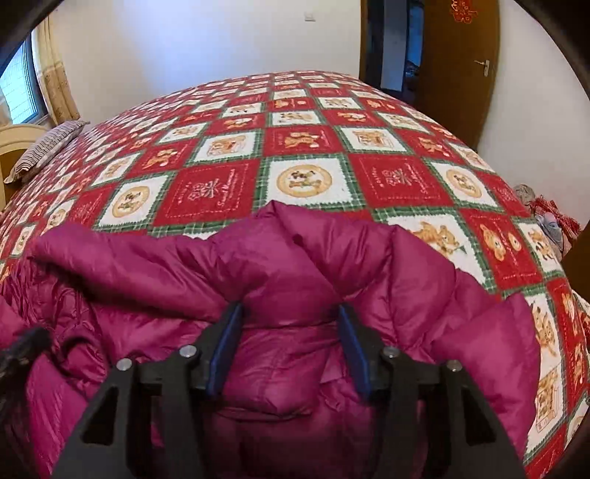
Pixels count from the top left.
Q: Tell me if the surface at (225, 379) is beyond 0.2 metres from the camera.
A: no
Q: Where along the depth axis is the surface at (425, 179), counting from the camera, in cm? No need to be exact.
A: 19 centimetres
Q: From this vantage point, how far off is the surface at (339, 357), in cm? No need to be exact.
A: 9 centimetres
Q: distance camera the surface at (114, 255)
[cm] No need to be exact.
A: 10 centimetres
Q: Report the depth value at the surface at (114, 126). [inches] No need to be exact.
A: 20 inches
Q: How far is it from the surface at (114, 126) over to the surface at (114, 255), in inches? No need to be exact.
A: 31 inches
